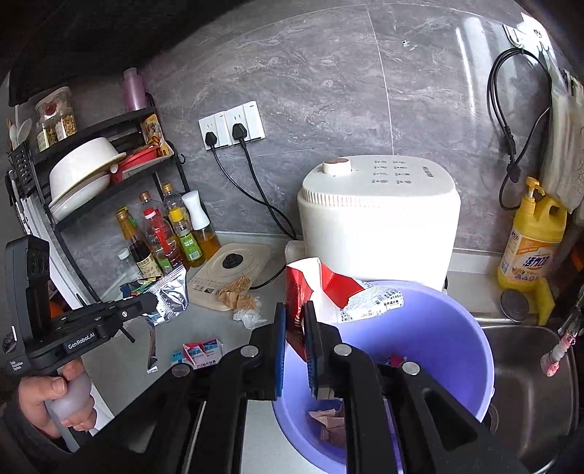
[request] Say the depth of the spot at pixel x=400, y=96. In mm, please. Just the number.
[reply] 286
[request] how far away is the spot at pixel x=135, y=274 from the camera in this shot
In mm, please. Just the number.
[reply] 556
[request] the depth at the spot at pixel x=281, y=97 (mm)? Just the number.
[reply] 370
